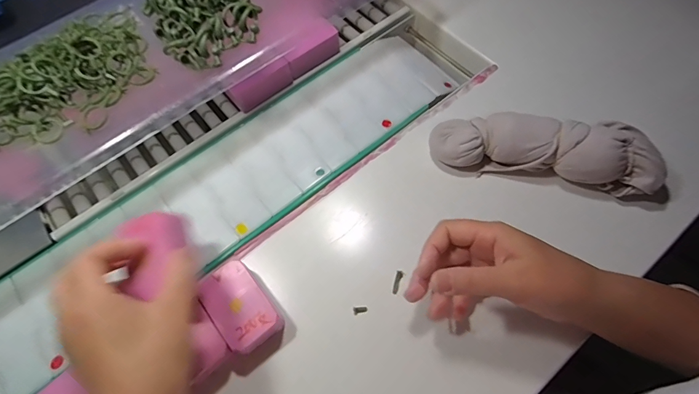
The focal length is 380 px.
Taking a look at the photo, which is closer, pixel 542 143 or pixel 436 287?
pixel 436 287

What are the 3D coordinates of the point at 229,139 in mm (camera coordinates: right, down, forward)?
(-131, -63, 420)

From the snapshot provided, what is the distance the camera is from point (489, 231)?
0.29 metres

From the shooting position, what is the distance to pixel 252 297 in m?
0.32

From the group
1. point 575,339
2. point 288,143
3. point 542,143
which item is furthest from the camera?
point 288,143

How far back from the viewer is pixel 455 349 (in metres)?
0.33

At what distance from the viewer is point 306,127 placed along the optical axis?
1.380 feet

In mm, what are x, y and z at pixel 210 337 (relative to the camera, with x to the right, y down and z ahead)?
(-113, 114, 311)

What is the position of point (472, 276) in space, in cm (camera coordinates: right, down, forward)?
(8.9, 5.7, 27.6)

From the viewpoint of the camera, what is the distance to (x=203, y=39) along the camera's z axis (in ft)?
1.11

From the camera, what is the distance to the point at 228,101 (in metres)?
0.46

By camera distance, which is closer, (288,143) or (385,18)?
(288,143)

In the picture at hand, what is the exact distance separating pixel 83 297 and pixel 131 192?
0.19 metres

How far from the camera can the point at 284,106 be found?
434mm

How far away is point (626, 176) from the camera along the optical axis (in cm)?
36.0

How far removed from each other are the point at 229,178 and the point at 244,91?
4.14 inches

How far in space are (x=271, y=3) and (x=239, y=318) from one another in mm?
330

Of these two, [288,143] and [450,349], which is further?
[288,143]

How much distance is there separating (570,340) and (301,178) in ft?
0.94

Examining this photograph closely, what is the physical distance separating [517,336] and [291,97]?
0.34 m

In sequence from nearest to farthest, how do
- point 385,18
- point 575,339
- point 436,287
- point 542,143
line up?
point 436,287, point 575,339, point 542,143, point 385,18

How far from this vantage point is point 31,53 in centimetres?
32.5

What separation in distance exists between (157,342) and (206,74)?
22.7cm
